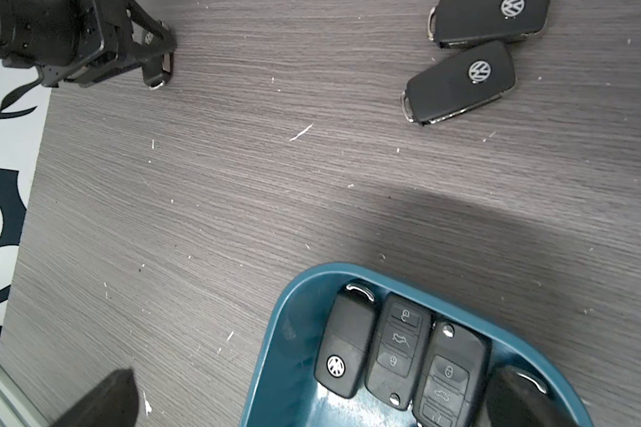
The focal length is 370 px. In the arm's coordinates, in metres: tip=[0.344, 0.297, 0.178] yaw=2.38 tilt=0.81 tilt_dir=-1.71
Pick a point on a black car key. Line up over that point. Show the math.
Black car key: at (497, 10)
Spot straight below the gripper: (459, 302)
Gap right in the picture ≈ 0.035 m
Gap up in the picture ≈ 0.166 m
Picture right, in the arm's axes = (cos(yaw), sin(yaw)) = (cos(2.38), sin(2.38)) = (-0.724, 0.690)
Picture up, in the arm's axes = (-sin(yaw), cos(yaw)) = (-0.690, -0.724)
Move = gap right × picture right + gap up × picture up = 0.035 × (-0.724, 0.690) + 0.166 × (-0.690, -0.724) = (-0.140, -0.096) m
Target = tip + move = (0.344, 0.297) + (-0.140, -0.096) = (0.204, 0.201) m
Distance to move = √((-0.140)² + (-0.096)²) = 0.170 m
Lined up already (within 0.02 m)? 0.170 ≥ 0.02, so no
